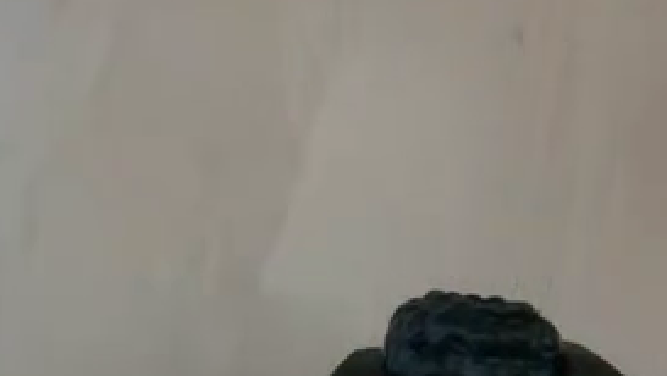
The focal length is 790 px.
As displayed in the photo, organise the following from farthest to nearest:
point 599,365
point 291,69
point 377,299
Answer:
point 291,69, point 377,299, point 599,365

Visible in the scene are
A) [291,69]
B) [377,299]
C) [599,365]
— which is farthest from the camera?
[291,69]

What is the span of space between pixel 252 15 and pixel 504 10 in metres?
0.05

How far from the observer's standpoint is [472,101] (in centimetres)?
16.0

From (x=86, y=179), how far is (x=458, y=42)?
0.264 ft

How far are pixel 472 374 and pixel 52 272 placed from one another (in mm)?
92

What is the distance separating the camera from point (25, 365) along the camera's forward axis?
0.14 m

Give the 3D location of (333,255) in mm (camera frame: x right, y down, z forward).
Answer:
(0, 13, 147)

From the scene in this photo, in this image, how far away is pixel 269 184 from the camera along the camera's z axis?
15.5 cm

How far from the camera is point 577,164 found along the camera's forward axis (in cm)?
15.1

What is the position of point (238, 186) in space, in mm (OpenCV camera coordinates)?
(-18, 0, 156)

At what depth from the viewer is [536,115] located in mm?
157

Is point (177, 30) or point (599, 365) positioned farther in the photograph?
point (177, 30)

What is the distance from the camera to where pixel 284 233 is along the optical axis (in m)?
0.15

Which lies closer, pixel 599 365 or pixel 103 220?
pixel 599 365

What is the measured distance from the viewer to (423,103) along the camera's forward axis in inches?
6.34

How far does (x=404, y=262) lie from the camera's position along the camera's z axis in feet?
0.48

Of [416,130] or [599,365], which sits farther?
[416,130]

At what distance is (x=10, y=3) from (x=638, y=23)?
13.6 centimetres

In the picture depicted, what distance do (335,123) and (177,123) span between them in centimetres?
3.2

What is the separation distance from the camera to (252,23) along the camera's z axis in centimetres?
17.4

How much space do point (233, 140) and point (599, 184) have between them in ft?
0.24

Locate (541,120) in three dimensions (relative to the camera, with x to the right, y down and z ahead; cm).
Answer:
(4.1, -1.3, 15.7)
